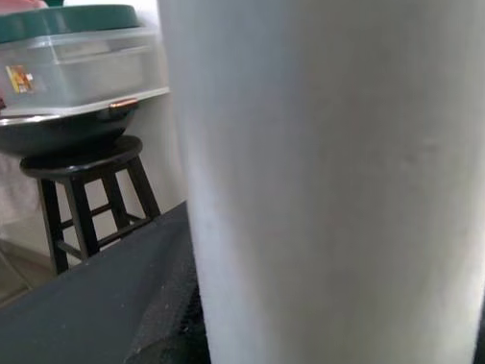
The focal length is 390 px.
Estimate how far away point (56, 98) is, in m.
0.843
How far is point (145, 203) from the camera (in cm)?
101.4
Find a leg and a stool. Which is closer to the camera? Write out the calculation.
Leg: pixel (46, 185), depth ≈ 97.6 cm
Stool: pixel (72, 170), depth ≈ 87.8 cm
Comparison: 87.8 < 97.6
Closer to the camera: stool
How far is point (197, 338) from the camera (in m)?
0.063
